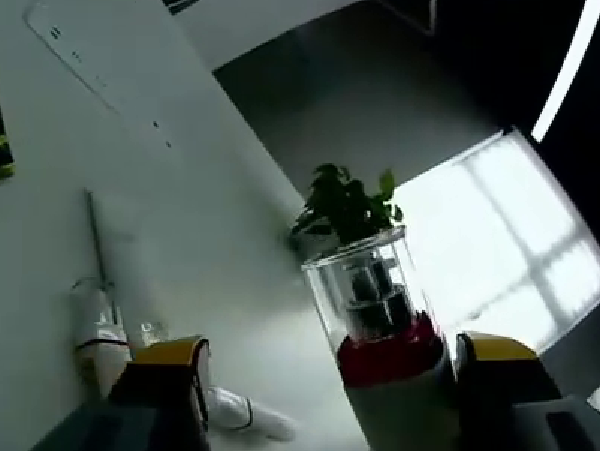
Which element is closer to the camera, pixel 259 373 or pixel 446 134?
pixel 259 373

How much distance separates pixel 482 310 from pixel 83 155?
8.101ft

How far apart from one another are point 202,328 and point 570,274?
9.028ft

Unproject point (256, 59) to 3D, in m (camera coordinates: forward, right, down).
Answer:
(3.388, -0.560, -1.953)

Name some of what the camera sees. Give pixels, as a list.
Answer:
- clear cap (361,283)

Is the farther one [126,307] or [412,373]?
[126,307]

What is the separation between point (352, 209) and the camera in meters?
0.910

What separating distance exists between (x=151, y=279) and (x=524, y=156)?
2.988m

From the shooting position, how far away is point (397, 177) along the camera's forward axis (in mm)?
2512

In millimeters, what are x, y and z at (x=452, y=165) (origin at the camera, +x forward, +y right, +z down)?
(2444, 1296, -496)

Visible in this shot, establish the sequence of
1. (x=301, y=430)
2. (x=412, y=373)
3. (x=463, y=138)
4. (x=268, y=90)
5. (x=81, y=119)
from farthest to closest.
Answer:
(x=268, y=90) > (x=463, y=138) > (x=301, y=430) > (x=81, y=119) > (x=412, y=373)

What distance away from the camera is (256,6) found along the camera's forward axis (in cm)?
225.0

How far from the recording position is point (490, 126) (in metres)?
2.402

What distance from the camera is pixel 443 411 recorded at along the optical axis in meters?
0.085

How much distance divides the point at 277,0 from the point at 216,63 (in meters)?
0.822

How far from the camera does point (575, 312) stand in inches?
68.44

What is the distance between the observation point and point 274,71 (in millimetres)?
3241

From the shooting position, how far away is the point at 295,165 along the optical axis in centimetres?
279.5
